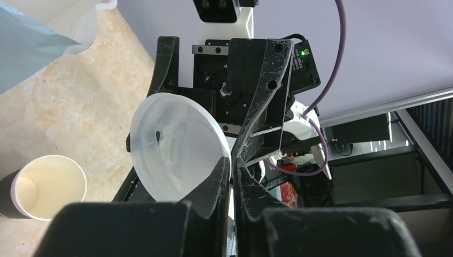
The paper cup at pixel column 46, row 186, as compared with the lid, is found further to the left in the image.
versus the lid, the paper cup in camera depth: farther
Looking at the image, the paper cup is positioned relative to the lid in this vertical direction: down.
